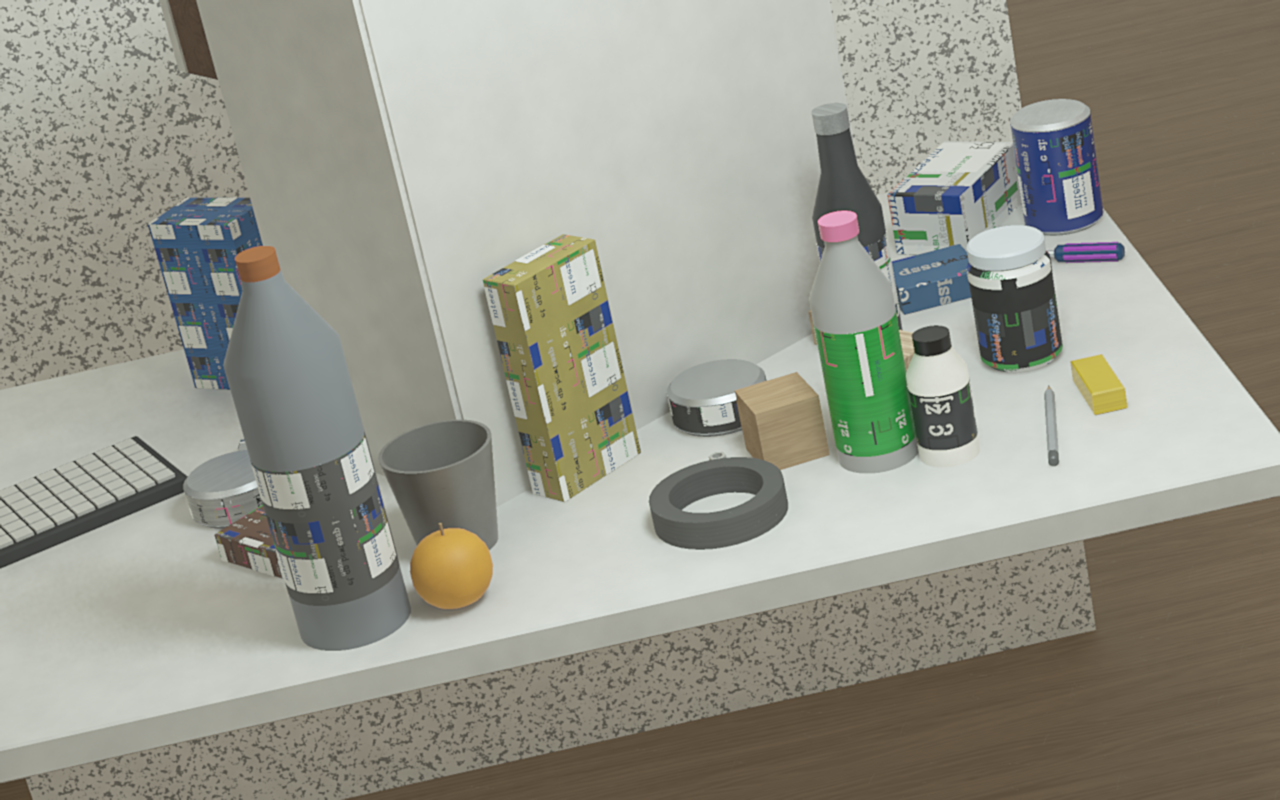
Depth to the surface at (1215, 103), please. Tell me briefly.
Close to 4.67 m.
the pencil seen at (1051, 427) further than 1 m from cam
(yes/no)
yes
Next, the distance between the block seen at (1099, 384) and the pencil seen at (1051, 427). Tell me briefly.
About 0.06 m, straight-line.
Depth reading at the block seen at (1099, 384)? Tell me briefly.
Roughly 2.16 m from the viewpoint.
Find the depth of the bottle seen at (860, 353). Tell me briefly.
2.09 m from the camera.
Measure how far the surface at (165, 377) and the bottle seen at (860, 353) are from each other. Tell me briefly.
About 0.82 m, straight-line.
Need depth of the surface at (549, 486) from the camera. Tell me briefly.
Estimated at 2.20 m.
